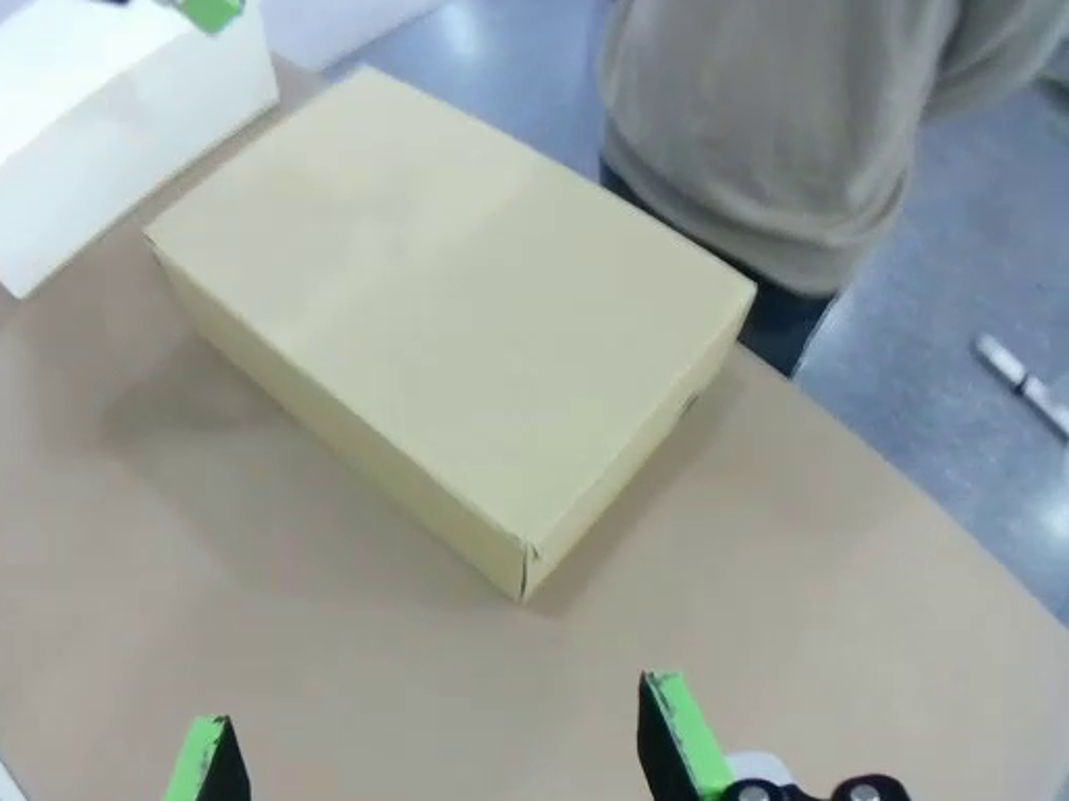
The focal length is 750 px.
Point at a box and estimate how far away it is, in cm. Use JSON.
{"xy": [486, 328], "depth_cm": 41.6}
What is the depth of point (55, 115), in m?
0.511
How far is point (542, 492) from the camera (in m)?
0.372
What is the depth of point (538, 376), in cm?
40.0
